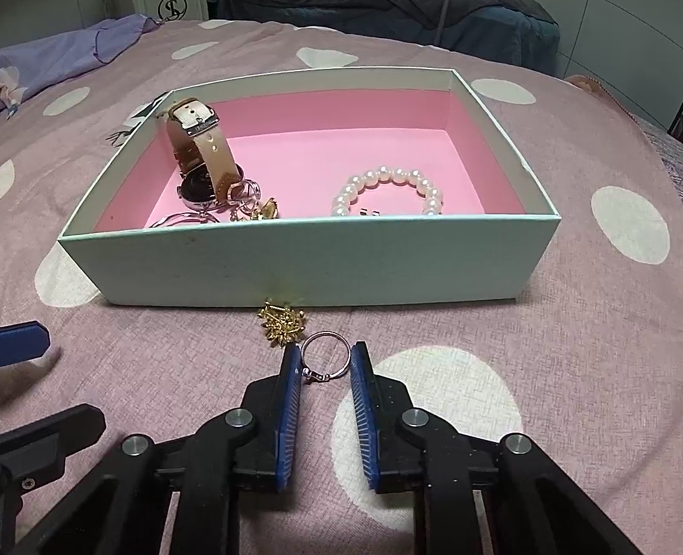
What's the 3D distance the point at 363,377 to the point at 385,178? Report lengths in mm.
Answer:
124mm
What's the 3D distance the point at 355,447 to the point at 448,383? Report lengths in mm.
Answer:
41mm
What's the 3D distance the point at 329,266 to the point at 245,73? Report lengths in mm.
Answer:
289mm
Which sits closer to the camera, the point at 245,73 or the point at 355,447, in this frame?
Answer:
The point at 355,447
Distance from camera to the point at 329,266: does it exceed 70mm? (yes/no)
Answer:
Yes
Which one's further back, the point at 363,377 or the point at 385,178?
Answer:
The point at 385,178
